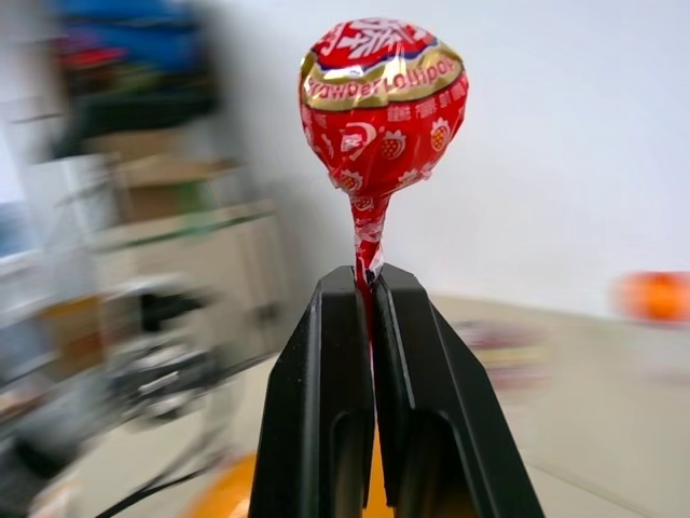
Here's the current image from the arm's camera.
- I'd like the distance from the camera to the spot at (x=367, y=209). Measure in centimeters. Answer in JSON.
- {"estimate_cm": 8.4}
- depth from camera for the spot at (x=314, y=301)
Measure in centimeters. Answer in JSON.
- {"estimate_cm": 7.7}
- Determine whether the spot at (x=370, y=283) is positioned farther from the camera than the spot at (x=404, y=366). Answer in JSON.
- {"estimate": true}
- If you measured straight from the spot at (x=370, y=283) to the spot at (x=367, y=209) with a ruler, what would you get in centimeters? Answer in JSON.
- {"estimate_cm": 1.5}
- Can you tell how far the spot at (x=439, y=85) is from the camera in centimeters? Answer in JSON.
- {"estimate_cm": 7.7}
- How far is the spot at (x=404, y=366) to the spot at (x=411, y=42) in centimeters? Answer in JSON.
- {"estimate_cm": 5.9}
